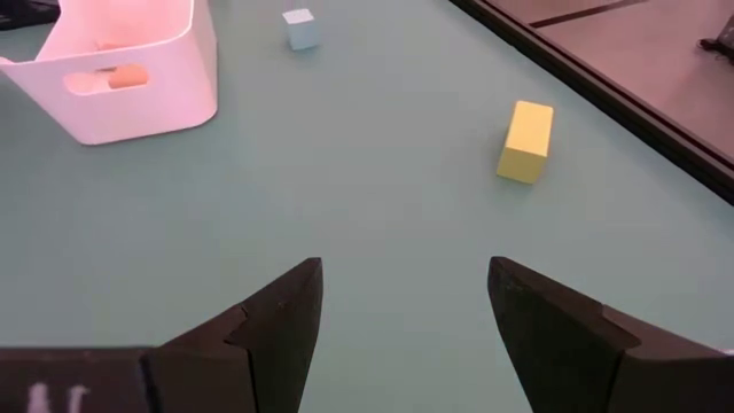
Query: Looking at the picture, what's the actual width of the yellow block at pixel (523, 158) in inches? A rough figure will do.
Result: roughly 1 inch
